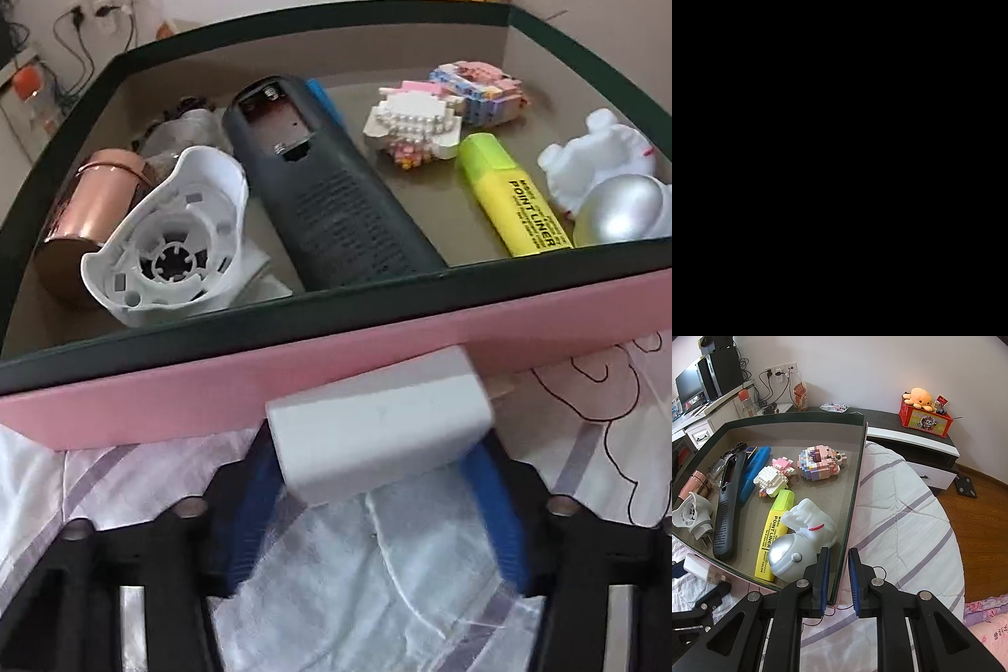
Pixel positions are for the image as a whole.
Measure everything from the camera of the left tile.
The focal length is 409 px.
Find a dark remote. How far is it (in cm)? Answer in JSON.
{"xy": [329, 206], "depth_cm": 13.6}
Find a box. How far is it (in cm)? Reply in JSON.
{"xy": [251, 382], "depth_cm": 9.2}
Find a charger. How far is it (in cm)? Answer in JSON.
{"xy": [383, 427], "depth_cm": 8.8}
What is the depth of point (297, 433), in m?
0.087
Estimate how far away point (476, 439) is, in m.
0.096
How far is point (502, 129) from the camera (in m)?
0.203
